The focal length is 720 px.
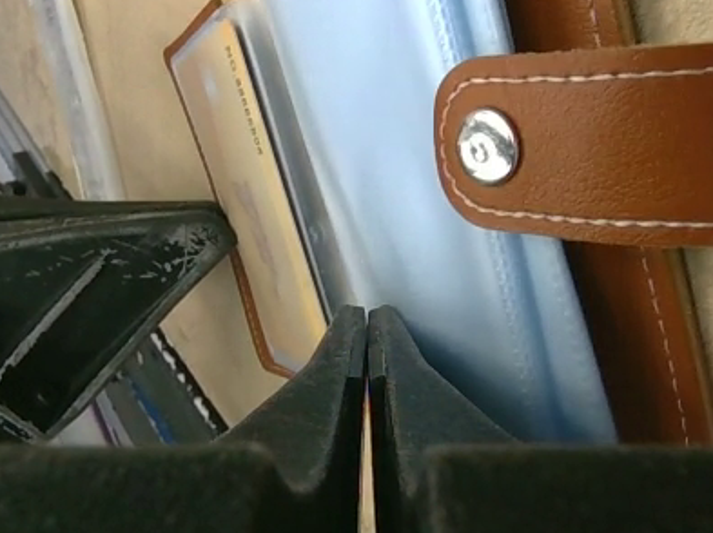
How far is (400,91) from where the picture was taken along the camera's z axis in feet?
0.363

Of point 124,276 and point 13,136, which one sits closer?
point 124,276

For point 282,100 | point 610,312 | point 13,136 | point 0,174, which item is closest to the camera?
point 610,312

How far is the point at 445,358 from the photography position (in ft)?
0.405

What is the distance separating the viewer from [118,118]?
11.88 inches

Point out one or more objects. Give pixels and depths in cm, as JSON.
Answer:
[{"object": "bluish sleeves", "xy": [380, 73], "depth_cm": 11.3}]

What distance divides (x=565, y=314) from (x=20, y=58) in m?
0.454

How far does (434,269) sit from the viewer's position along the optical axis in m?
0.119

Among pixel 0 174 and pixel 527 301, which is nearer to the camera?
pixel 527 301

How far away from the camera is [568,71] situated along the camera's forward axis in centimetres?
7.7

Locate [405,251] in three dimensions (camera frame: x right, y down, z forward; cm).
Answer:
(0.9, -0.3, 12.6)

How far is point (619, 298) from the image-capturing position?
9.5 centimetres

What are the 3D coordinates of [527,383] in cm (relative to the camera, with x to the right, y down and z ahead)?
(2.5, 1.7, 10.6)

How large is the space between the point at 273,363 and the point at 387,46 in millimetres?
126

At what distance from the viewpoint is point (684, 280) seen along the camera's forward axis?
0.301 ft

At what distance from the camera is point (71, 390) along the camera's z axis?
20.9 centimetres

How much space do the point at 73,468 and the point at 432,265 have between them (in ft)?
0.295
